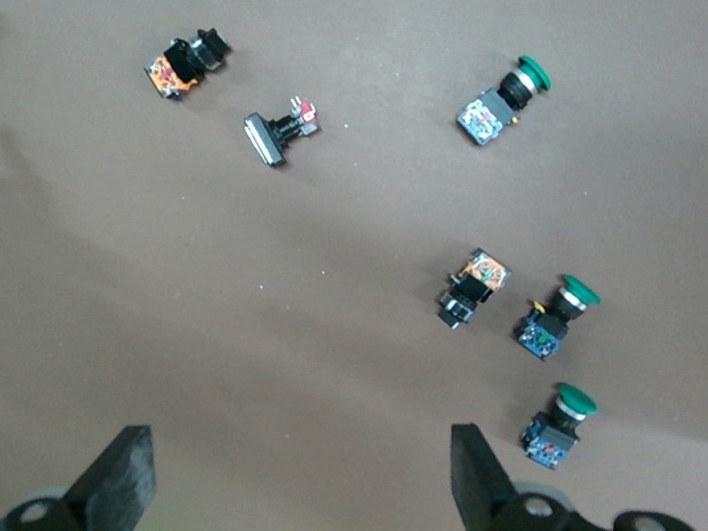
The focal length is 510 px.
1. What is the distance between the camera and the spot at pixel 268,466? No need to be exact.
Around 57 centimeters.
2. Can the camera see the green buttons right now? True or false?
True.
3. How far would I have to move to get from the spot at pixel 147,163 to the spot at pixel 410,423 in a straight line? No need to be exact.
Around 38 centimeters.
